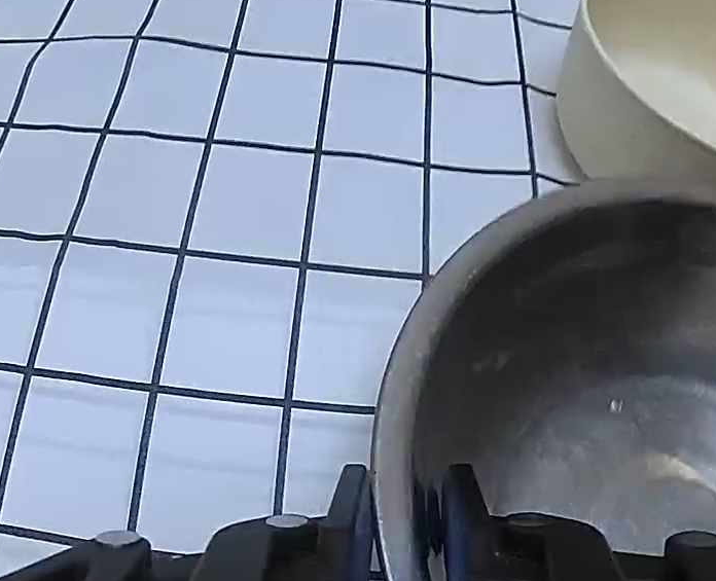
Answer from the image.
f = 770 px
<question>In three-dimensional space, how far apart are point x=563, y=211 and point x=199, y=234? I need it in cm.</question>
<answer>11.3cm.</answer>
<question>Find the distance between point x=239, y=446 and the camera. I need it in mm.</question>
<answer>205mm.</answer>
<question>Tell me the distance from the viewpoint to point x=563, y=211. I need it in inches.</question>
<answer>7.5in.</answer>
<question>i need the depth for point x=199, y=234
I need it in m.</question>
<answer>0.240m.</answer>
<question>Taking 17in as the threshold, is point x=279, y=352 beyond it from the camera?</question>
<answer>Nope.</answer>
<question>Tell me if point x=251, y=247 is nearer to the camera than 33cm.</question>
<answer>Yep.</answer>
